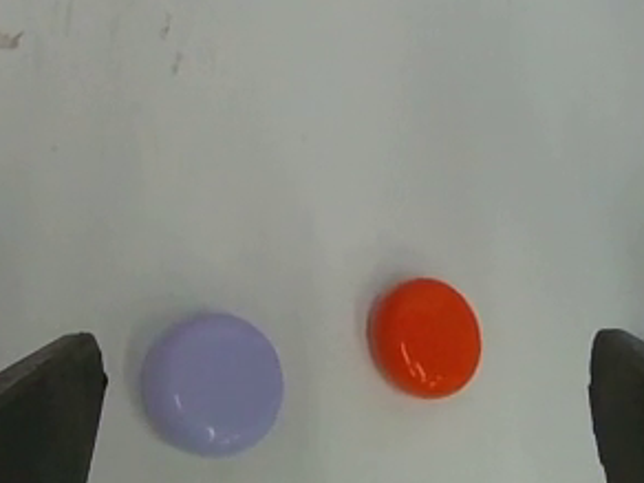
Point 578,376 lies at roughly 40.1 centimetres from the camera.
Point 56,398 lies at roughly 12.6 centimetres from the camera.
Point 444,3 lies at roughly 43.0 centimetres from the camera.
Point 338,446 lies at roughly 32.6 centimetres from the camera.
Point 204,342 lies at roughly 29.2 centimetres from the camera.
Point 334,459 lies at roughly 32.4 centimetres from the camera.
